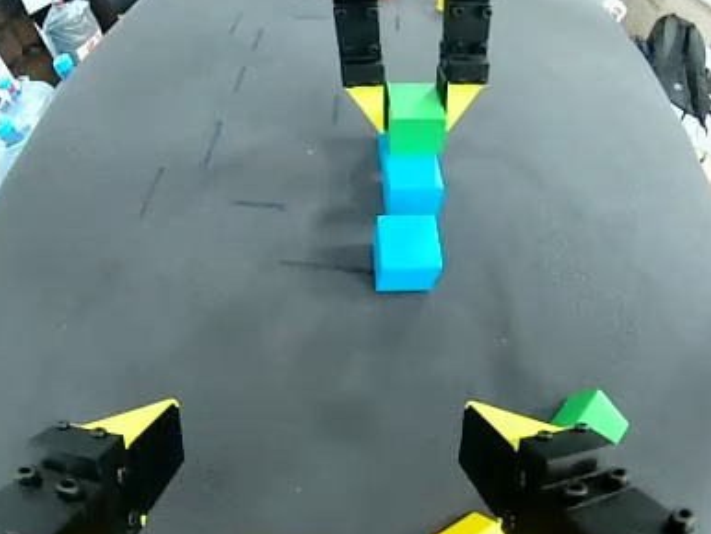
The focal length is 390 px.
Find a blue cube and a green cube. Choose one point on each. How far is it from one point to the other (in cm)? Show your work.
Blue cube: at (406, 240), depth ≈ 18.6 cm
Green cube: at (415, 105), depth ≈ 18.8 cm
Offset across the image ≈ 7.2 cm
Depth offset = 18.8 − 18.6 = 0.2 cm
Distance = √(offset across the image² + depth offset²) = √(7.2² + 0.2²) = 7.2 cm
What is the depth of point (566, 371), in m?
0.180
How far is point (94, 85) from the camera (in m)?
0.309
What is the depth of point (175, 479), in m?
0.167
